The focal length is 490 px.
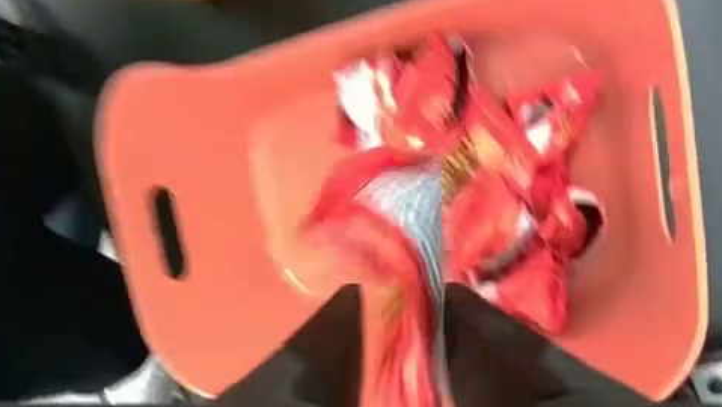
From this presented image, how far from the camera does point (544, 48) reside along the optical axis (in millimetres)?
272

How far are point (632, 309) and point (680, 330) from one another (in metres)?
0.057

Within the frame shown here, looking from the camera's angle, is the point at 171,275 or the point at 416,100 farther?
the point at 171,275

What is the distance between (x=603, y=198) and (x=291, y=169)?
203 mm

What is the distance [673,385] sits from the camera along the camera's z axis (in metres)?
0.161

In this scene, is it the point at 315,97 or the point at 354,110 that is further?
the point at 315,97

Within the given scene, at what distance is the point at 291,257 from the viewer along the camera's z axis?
0.363 metres

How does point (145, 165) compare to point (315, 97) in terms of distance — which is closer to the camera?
point (145, 165)

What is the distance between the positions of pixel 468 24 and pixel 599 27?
0.063 m

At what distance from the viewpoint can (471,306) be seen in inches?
3.58

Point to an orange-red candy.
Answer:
(400, 344)

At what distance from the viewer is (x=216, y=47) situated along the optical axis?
0.376 metres

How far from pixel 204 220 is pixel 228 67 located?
0.338ft

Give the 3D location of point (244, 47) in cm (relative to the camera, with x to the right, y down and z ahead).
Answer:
(-8.7, -11.6, 36.4)

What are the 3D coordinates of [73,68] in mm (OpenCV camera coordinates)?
(-271, -127, 453)

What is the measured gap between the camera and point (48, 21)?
46.0 centimetres

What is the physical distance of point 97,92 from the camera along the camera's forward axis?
0.444m

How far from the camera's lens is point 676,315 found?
177 millimetres
